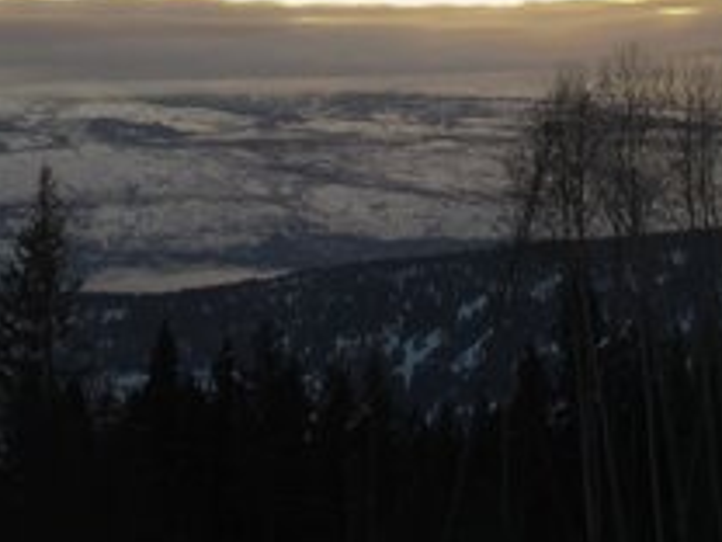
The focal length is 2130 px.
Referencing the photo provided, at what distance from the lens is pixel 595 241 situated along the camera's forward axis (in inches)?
2017

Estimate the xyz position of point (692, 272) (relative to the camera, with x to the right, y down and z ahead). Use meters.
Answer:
(7.34, 0.03, 47.42)

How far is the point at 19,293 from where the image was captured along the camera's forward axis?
64890 millimetres

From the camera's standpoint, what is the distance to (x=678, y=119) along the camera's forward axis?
4659 centimetres

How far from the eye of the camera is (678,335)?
5908 cm

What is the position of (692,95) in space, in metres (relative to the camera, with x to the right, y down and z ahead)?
(7.15, -3.78, 45.93)

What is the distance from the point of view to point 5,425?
64.9 metres

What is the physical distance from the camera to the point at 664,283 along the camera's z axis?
60227mm

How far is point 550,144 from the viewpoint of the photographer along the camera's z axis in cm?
4414

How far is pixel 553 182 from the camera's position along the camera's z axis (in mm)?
45194

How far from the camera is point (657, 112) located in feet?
157
